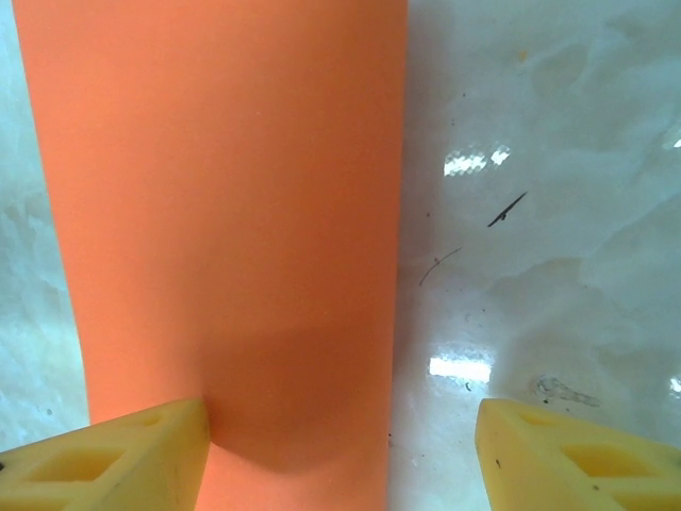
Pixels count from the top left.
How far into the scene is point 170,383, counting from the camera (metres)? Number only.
0.096
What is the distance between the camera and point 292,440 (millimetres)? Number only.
96
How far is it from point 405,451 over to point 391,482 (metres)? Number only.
0.014
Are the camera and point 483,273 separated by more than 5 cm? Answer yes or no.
yes
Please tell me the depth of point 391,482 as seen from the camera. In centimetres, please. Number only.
12.4
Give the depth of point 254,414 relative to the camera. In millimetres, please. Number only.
94
